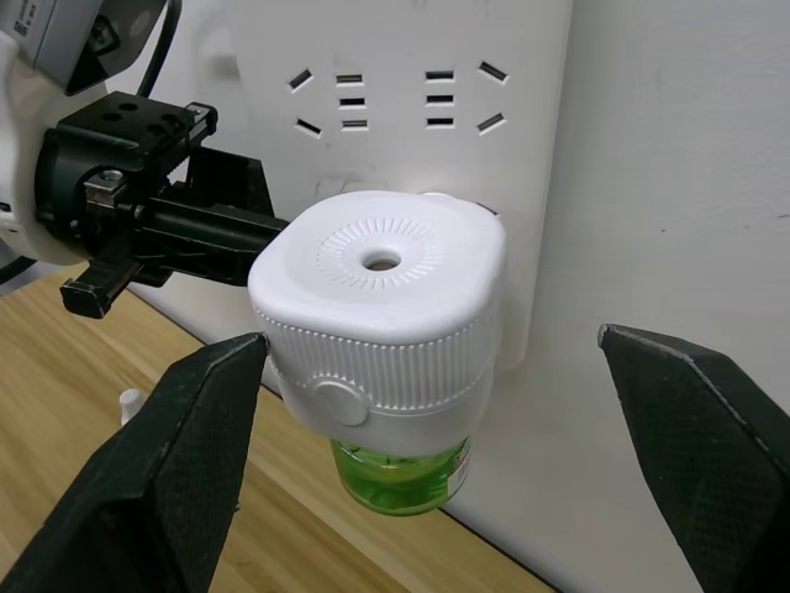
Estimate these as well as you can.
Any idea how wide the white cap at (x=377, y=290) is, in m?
~0.053 m
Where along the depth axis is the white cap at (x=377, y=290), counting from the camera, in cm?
~10.0 cm
